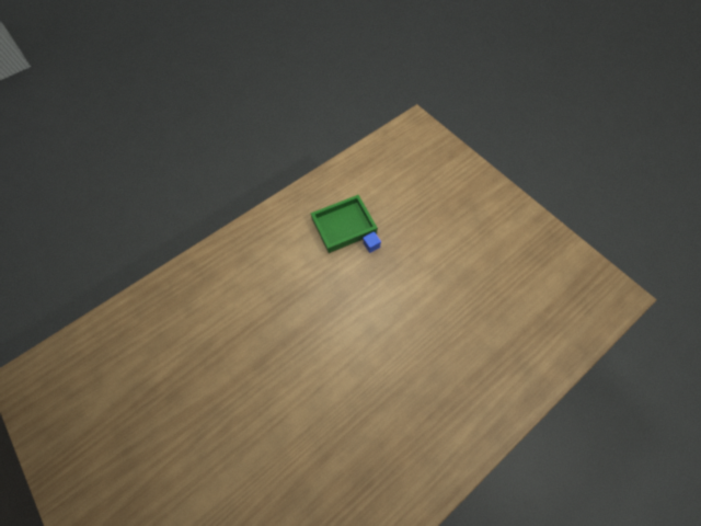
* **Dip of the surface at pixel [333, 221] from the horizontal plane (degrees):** 0 deg
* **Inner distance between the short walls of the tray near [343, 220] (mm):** 108 mm
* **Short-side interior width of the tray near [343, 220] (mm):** 87 mm
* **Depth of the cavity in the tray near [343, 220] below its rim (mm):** 19 mm
